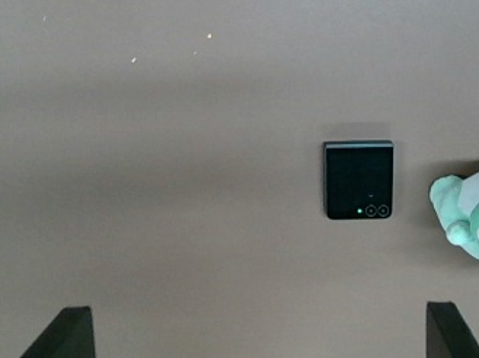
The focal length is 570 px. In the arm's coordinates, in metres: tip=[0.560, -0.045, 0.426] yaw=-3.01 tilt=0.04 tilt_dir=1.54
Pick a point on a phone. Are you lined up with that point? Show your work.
Phone: at (358, 179)
Going straight down, the gripper lands at: (285, 102)
Error right in the image ≈ 0.075 m
Error up in the image ≈ -0.080 m
Image right, in the arm's axes = (cos(yaw), sin(yaw)) = (cos(-3.01), sin(-3.01)) = (-0.991, -0.131)
Image up, in the arm's axes = (-sin(yaw), cos(yaw)) = (0.131, -0.991)
Move = error right × image right + error up × image up = 0.075 × (-0.991, -0.131) + (-0.080) × (0.131, -0.991) = (-0.085, 0.069) m
New position = tip + move = (0.560, -0.045) + (-0.085, 0.069) = (0.475, 0.024) m
Distance to move = √((-0.085)² + 0.069²) = 0.109 m
Lined up (within 0.02 m)? 0.109 ≥ 0.02, so no
